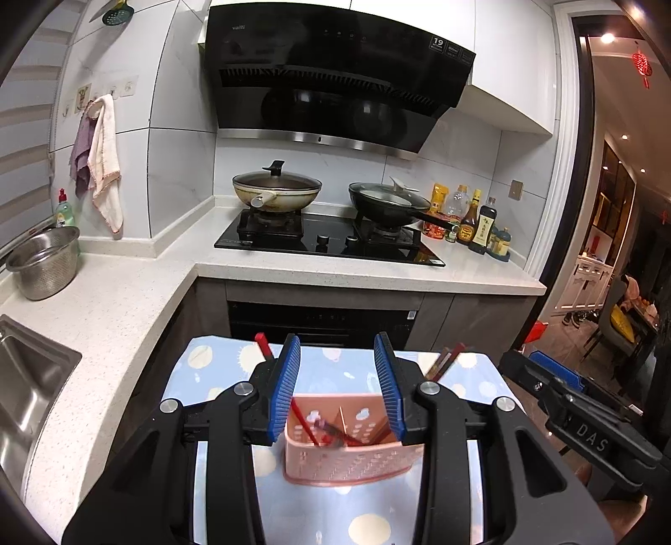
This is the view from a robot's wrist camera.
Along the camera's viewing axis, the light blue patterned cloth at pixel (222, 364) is 41 centimetres out.
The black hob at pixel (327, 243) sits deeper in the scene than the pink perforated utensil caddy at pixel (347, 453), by 61 centimetres.
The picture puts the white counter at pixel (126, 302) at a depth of 41 centimetres.
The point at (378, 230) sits 97 centimetres from the camera.
